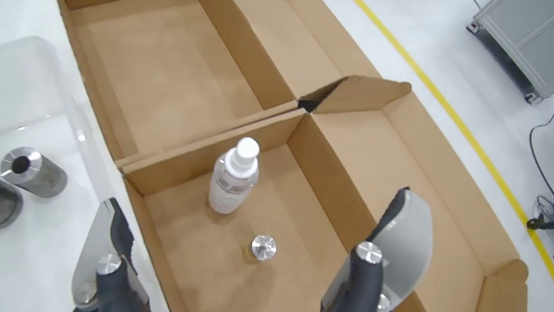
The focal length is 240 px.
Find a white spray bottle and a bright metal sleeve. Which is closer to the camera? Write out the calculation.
White spray bottle: pixel (232, 178), depth: about 19.0 cm
Bright metal sleeve: pixel (34, 172), depth: about 21.6 cm
Depths: 19.0 < 21.6
Answer: white spray bottle
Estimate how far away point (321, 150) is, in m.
0.282
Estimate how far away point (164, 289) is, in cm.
19.2
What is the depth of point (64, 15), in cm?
27.5
